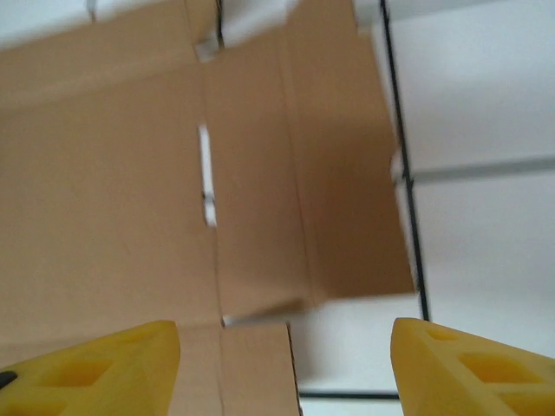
Operator: How far must the fingertips go to be at the plain brown cardboard box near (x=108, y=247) (centimetres)? Number only.
Robot: 14.7
